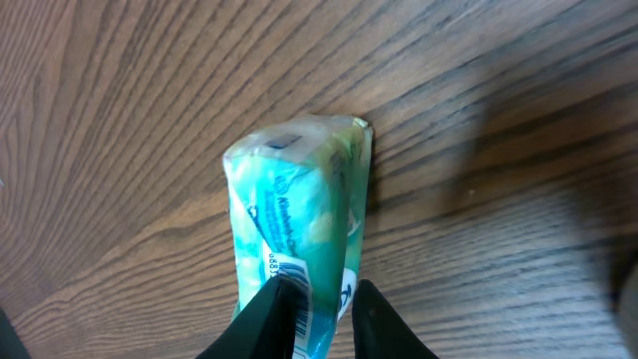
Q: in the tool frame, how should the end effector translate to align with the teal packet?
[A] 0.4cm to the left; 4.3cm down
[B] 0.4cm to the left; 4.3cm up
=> [B] 0.4cm to the left; 4.3cm up
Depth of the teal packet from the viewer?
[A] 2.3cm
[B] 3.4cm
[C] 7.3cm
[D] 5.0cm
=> [C] 7.3cm
